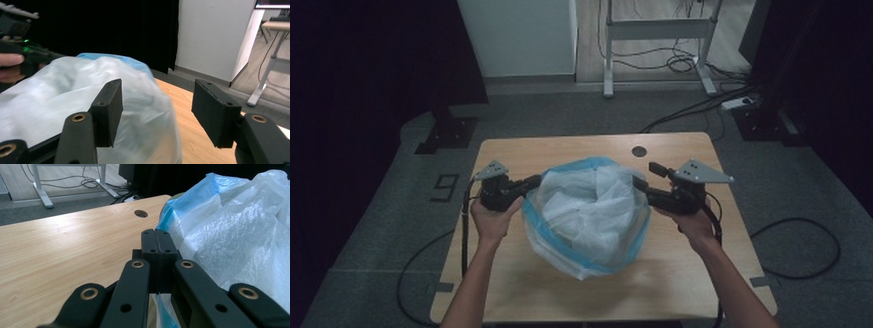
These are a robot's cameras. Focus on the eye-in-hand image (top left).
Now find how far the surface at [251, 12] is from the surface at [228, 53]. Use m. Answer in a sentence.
The straight-line distance between the surface at [228, 53] and the surface at [251, 12] is 0.417 m.

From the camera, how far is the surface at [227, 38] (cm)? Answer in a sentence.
Relative to the camera, the surface at [227, 38] sits at a depth of 152.2 cm.

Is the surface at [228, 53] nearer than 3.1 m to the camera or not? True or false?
True

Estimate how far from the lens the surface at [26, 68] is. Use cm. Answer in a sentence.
Along the camera's viewing axis, the surface at [26, 68] is 25.9 cm out.

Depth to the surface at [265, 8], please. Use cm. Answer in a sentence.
Seen from the camera, the surface at [265, 8] lies at a depth of 129.7 cm.

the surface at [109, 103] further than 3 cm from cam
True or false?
True

